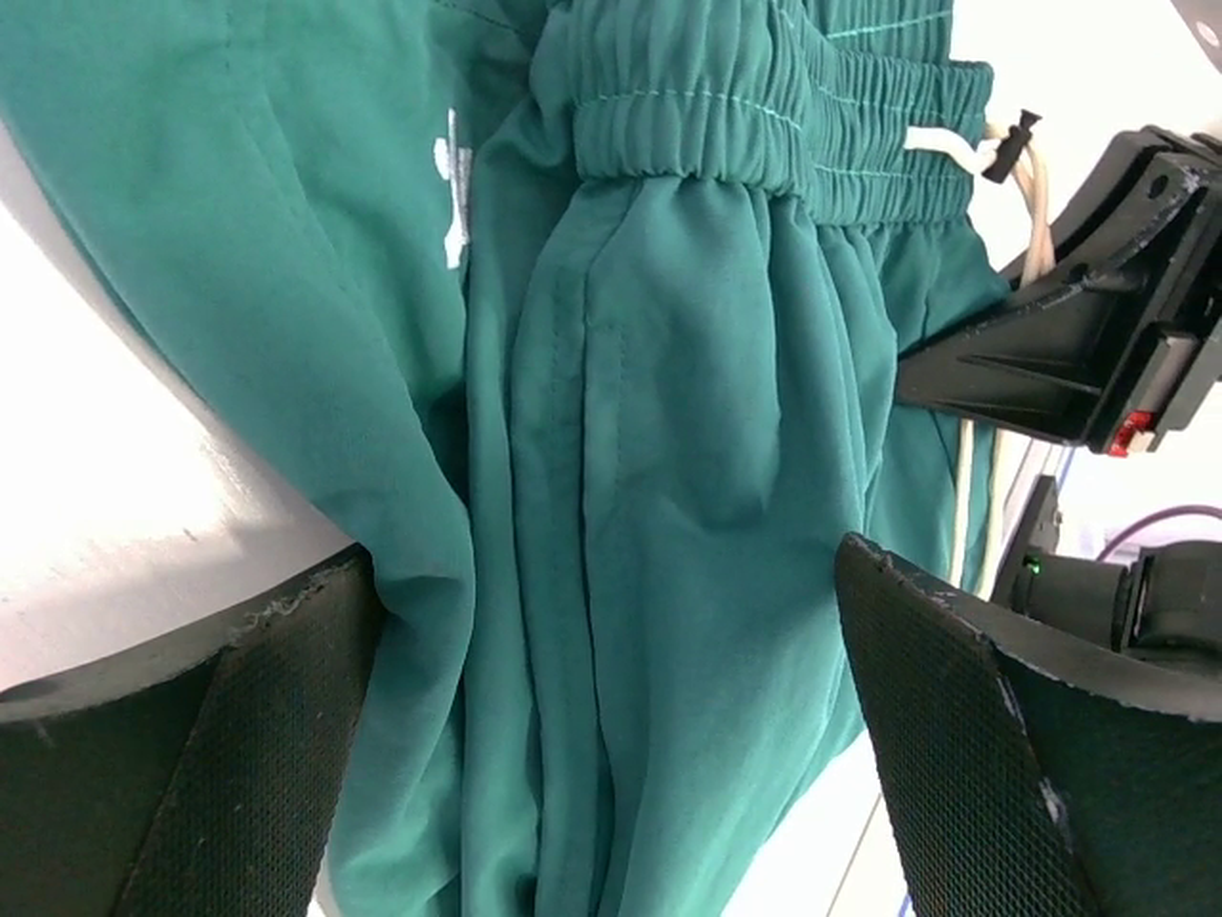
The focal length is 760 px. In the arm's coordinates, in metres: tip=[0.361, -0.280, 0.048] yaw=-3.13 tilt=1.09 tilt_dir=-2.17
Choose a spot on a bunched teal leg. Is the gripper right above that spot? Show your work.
Bunched teal leg: pixel (650, 574)
Spot straight below the gripper: (527, 529)
Gap right in the image ≈ 0.016 m
Gap up in the image ≈ -0.010 m
Image right, in the arm's axes = (cos(yaw), sin(yaw)) = (cos(-3.13), sin(-3.13)) = (-1.000, -0.012)
Image up, in the arm's axes = (-sin(yaw), cos(yaw)) = (0.012, -1.000)
Move = gap right × image right + gap up × image up = 0.016 × (-1.000, -0.012) + (-0.010) × (0.012, -1.000) = (-0.016, 0.010) m
Target = tip + move = (0.361, -0.280) + (-0.016, 0.010) = (0.345, -0.270) m
Length of the move = √((-0.016)² + 0.010²) = 0.019 m
Lined up (within 0.02 m)? 0.019 < 0.02, so yes
